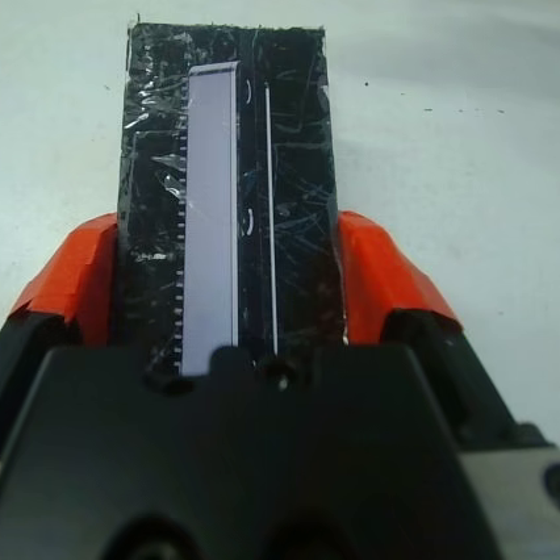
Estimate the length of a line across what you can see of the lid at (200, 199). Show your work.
True span: about 6.1 cm
Edge pixels: (120, 197), (334, 203)
Apparent span = sqrt((334 - 120)^2 + (203 - 197)^2) = 214 px
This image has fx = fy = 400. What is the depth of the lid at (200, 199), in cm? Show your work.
Depth = focal length * true span / apparent span = 400 * 6.1 / 214 = 11.4 cm
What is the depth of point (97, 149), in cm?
18.1
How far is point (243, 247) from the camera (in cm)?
10.7
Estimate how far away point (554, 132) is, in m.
0.191
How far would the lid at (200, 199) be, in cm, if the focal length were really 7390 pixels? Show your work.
Depth = focal length * true span / apparent span = 7390 * 6.1 / 214 = 210.6 cm
